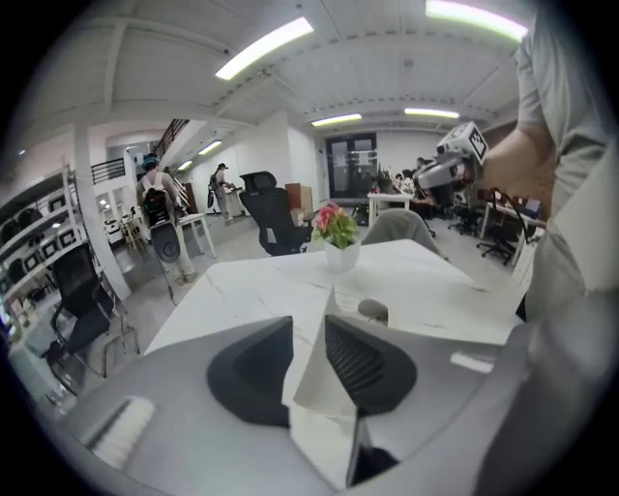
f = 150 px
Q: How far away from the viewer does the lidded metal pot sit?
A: I can't find the lidded metal pot in this picture.
